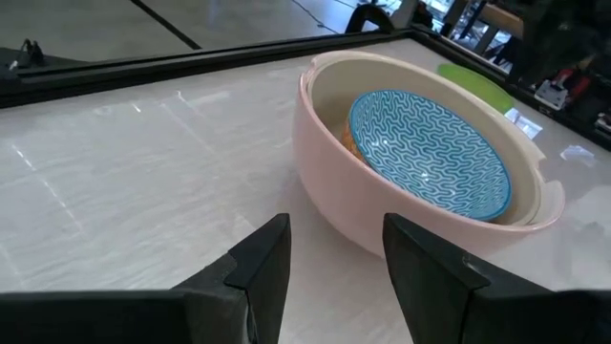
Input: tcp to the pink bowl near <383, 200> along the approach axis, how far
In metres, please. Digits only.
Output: 0.042
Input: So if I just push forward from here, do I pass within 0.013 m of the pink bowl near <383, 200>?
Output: no
